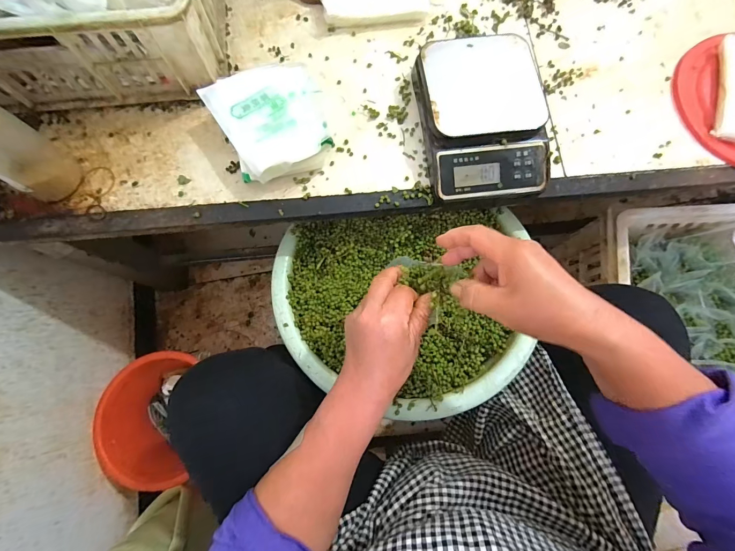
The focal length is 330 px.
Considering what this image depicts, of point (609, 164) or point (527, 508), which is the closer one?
point (527, 508)

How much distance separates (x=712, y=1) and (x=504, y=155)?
18.97 inches

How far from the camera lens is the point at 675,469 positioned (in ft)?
0.809

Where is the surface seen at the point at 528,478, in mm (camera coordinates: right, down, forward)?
(197, 247, 406)

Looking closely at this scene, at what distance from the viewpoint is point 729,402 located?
0.708ft

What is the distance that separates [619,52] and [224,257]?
0.804 meters

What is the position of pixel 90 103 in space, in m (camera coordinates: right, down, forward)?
(-0.379, -0.236, 0.454)

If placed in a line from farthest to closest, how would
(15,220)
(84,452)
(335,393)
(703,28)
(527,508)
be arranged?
(84,452)
(703,28)
(15,220)
(527,508)
(335,393)

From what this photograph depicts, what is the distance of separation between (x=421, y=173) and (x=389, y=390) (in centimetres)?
28.6

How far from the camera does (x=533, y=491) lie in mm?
372

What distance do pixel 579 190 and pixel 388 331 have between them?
14.03 inches

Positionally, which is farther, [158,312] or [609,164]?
[158,312]

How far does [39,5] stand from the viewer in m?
0.349

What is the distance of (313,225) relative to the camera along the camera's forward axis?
514mm

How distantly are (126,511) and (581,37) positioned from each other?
1181 millimetres

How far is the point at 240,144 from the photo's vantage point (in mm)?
403

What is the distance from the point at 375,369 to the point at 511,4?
59.4 centimetres

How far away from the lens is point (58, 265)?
1.994 ft

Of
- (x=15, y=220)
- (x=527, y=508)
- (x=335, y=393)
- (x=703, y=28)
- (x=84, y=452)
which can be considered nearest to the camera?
(x=335, y=393)

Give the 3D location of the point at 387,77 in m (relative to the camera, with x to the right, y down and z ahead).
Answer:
(0.029, -0.289, 0.484)

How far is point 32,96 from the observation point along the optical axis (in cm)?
43.2

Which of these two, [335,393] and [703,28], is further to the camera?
[703,28]

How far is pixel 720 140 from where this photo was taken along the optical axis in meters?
0.463
